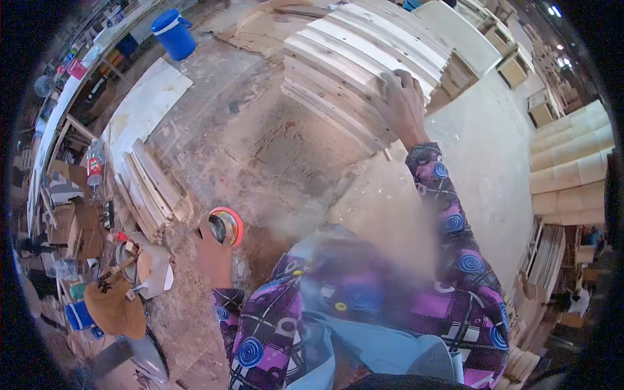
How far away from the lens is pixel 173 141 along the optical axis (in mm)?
508

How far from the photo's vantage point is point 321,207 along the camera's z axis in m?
0.500

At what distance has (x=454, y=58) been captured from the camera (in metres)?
1.015

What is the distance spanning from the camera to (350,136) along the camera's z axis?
0.516 metres

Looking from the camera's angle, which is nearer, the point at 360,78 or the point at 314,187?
the point at 360,78

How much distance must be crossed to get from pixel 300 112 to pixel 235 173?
250mm

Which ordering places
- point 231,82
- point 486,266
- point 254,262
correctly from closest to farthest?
point 486,266 → point 254,262 → point 231,82

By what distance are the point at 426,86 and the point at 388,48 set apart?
130mm

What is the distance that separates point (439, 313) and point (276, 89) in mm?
643

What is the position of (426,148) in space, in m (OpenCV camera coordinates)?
(0.182, -0.082, 0.286)

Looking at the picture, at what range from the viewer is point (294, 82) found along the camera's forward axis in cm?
45.2

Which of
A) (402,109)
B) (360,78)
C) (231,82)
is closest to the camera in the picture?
(402,109)

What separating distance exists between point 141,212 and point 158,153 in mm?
199

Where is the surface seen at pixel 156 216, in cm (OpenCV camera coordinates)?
(-45.2, 5.1, 42.9)

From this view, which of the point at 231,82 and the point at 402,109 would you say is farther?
the point at 231,82

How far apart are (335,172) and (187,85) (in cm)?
61.8

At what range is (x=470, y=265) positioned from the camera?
8.41 inches

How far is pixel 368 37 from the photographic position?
0.351 m

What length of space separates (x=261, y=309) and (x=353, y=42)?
1.748 ft

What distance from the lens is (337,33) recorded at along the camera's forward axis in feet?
1.134

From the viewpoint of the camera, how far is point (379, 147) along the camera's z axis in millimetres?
485

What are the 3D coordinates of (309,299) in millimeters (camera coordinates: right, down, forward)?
(-8, 117, 211)
